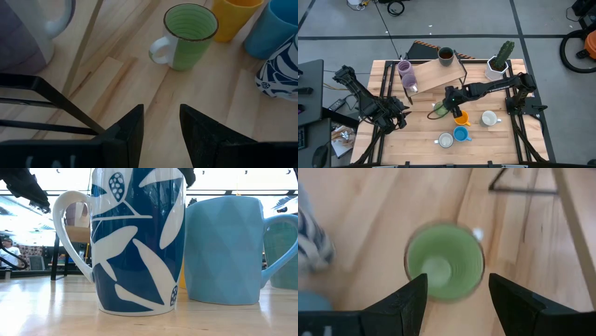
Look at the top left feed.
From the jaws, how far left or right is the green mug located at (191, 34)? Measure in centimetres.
Right 6.8 cm

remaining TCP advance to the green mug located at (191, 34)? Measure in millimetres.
Around 207 mm

